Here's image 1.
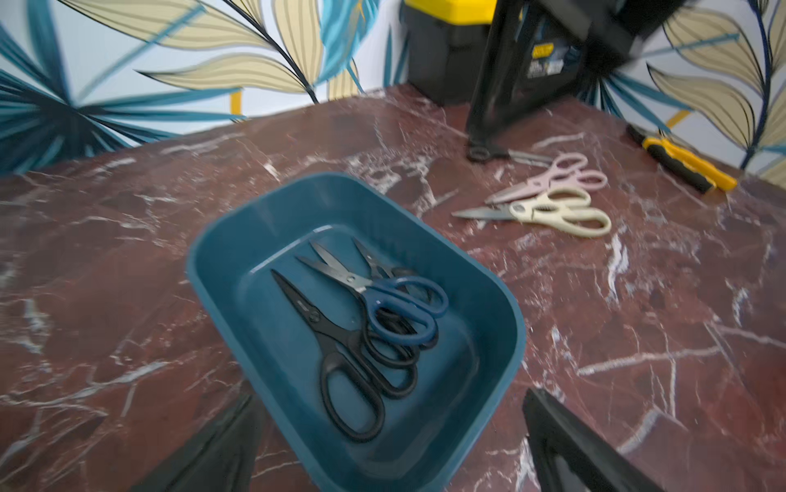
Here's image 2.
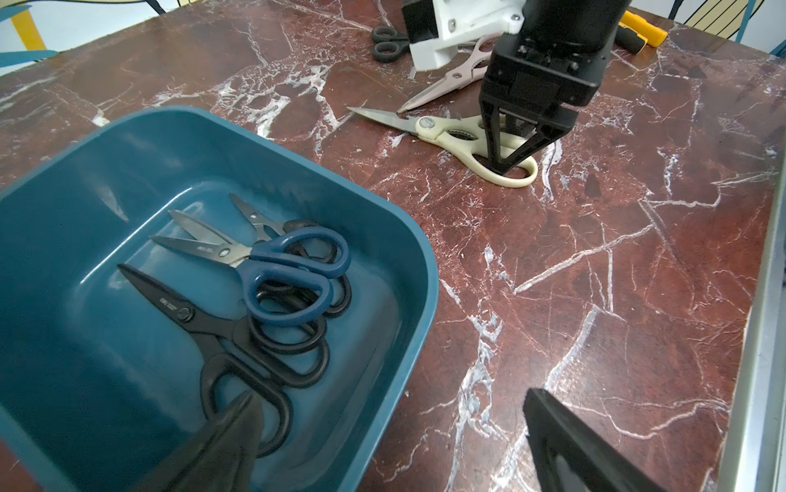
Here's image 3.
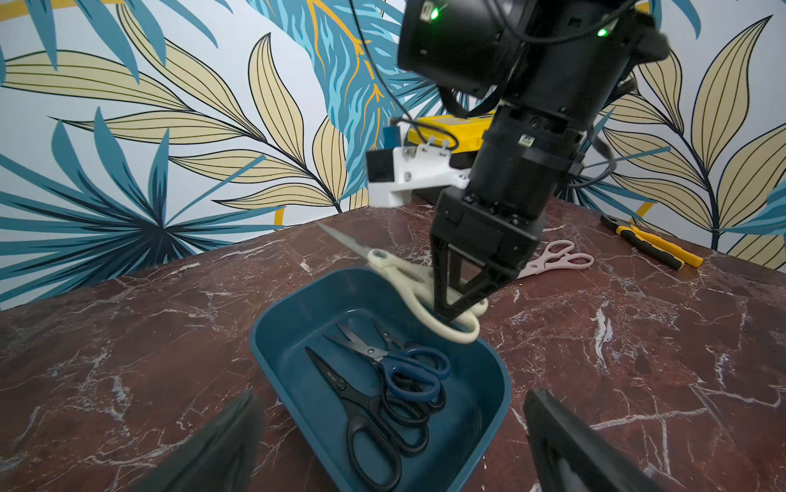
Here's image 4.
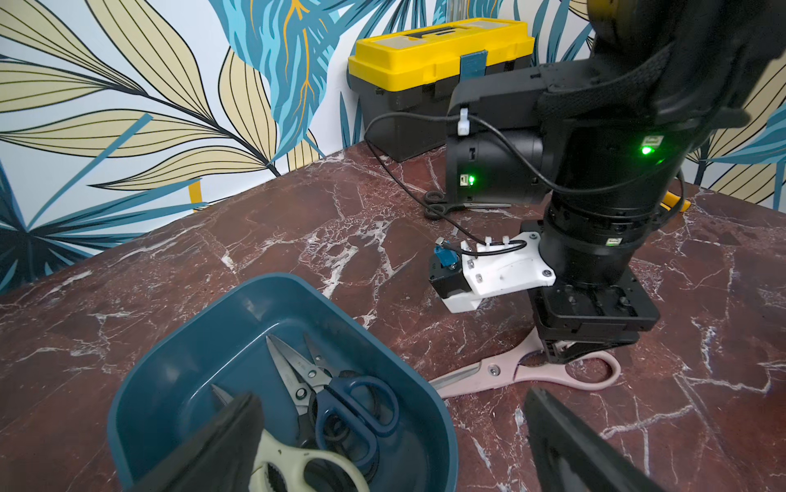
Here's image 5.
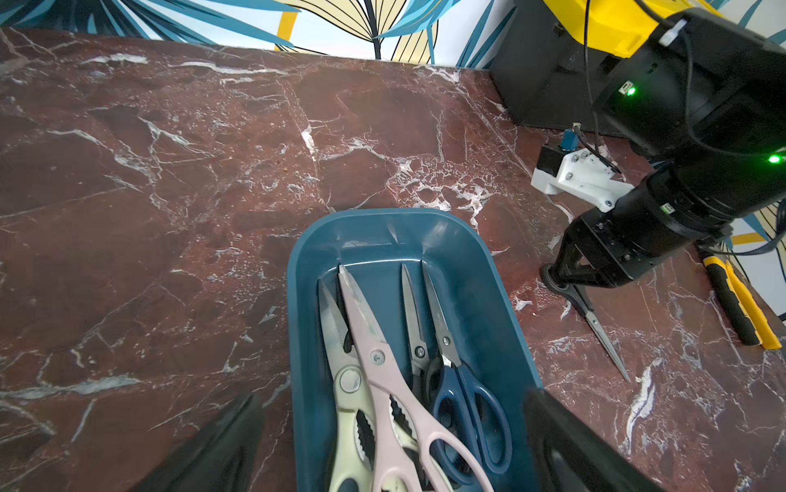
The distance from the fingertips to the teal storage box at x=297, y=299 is 10.9 centimetres.
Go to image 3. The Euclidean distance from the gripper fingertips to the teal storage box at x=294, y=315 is 27.2 centimetres.
